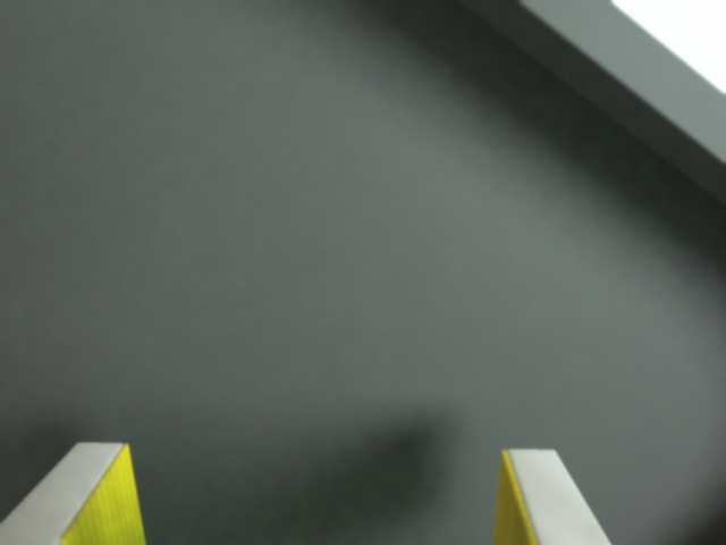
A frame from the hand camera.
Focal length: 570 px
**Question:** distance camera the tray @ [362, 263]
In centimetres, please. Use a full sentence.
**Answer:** The distance between the lens and the tray @ [362, 263] is 10.3 cm.

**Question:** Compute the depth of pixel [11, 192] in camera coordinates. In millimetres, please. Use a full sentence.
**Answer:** From the viewpoint of this photo, pixel [11, 192] is 100 mm away.

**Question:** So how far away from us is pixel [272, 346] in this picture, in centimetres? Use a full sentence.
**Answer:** Pixel [272, 346] is at a depth of 10.9 cm.

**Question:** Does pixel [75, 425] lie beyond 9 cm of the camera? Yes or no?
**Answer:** yes

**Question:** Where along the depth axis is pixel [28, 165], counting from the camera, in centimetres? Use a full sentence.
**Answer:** Pixel [28, 165] sits 9.8 cm from the camera.

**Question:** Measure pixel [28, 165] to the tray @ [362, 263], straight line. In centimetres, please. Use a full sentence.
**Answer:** The tray @ [362, 263] lies at a distance from pixel [28, 165] of about 6.1 cm.

